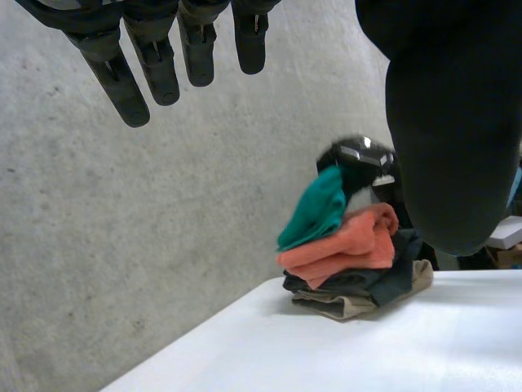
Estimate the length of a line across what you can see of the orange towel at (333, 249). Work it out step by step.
Physical span ≈ 23.0 cm
Edge pixels: (281, 264), (395, 232)
Span in pixels = √((395 − 281)² + (264 − 232)²) = 118 px
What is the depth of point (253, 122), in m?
1.071
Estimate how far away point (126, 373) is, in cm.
62.6
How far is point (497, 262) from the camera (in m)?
1.596
